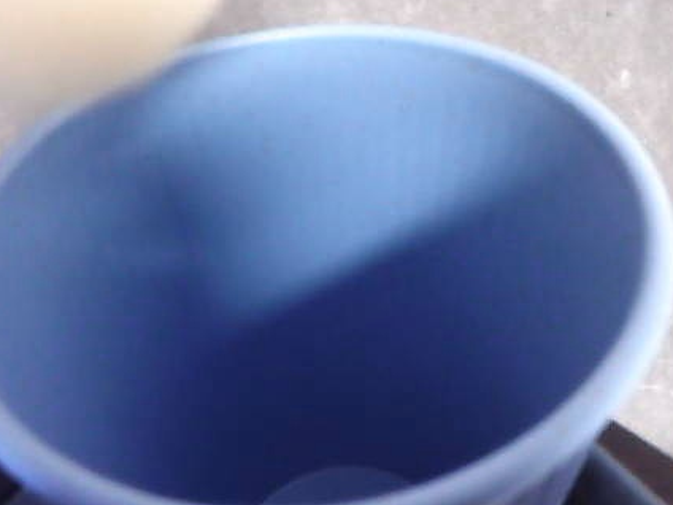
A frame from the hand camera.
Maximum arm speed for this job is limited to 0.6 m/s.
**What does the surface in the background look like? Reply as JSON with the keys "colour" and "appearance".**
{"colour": "greyish-brown", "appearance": "speckled"}

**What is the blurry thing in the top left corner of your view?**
It is a pale cream, out-of-focus object with a rounded edge, too blurry to identify for certain.

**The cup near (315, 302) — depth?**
Maybe 5 inches.

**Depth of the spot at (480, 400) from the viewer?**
The depth is 5 inches.

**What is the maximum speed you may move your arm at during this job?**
The maximum arm speed for this job is 0.6 m/s.

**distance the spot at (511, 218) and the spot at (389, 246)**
Estimated: 1 inch.

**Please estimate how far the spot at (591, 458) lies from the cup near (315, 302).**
Straight line: 2 inches.

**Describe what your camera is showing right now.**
A close-up, blurry view looks into a round blue container with a shadow across its inside, with a blurred cream object at the top left and a speckled surface behind.

